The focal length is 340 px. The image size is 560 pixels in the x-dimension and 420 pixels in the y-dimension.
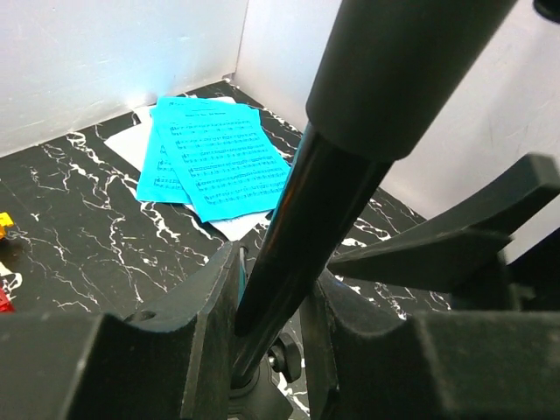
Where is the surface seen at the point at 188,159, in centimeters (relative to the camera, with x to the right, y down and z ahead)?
(-15.0, -9.4, 60.3)

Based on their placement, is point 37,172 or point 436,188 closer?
point 37,172

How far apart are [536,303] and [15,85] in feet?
2.045

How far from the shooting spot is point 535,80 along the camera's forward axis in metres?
0.493

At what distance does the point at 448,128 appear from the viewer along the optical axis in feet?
1.950

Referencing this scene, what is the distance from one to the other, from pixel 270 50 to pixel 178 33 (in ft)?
0.664

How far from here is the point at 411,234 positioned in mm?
184

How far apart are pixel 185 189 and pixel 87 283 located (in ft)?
0.668

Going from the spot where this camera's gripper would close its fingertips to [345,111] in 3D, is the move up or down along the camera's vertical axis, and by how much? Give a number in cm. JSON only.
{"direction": "up", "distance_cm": 3.6}

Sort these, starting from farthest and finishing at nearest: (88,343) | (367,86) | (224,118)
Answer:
(224,118) → (367,86) → (88,343)

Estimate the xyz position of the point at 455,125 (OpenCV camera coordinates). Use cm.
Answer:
(31.3, -15.0, 58.5)

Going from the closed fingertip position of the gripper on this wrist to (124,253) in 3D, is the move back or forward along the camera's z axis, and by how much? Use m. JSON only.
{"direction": "forward", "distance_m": 0.314}

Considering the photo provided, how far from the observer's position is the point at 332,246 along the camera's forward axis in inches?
3.45

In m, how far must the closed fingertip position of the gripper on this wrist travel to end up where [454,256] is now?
0.101

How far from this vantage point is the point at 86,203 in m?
0.499

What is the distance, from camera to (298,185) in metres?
0.077

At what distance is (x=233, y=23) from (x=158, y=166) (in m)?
0.382

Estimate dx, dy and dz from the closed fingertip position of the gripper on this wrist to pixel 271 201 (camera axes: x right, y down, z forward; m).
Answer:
(-0.001, -0.037, 0.441)

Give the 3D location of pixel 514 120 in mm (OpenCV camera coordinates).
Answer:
(378, -145, 531)

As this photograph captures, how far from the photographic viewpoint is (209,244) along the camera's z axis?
507 mm

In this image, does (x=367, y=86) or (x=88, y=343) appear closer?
(x=88, y=343)

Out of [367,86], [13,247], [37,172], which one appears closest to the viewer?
[367,86]

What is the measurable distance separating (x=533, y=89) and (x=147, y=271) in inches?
24.07

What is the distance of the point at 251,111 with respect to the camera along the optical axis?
745 mm

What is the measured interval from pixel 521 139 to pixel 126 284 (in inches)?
24.64

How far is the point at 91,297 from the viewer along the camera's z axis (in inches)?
16.32

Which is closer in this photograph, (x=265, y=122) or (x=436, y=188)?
(x=436, y=188)
